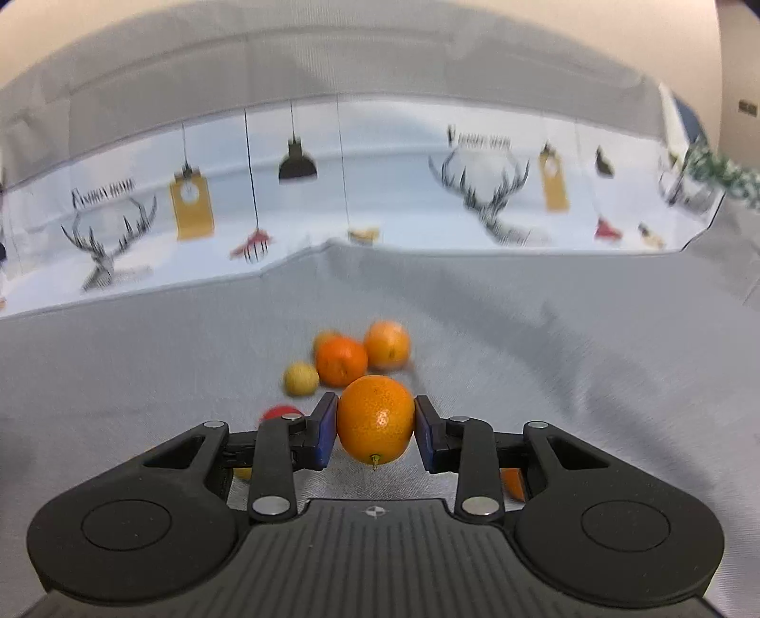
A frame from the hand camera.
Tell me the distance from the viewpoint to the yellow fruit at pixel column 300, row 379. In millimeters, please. About 237 millimeters.
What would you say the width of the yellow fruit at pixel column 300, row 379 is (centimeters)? I'd put it at 2.6 centimeters.
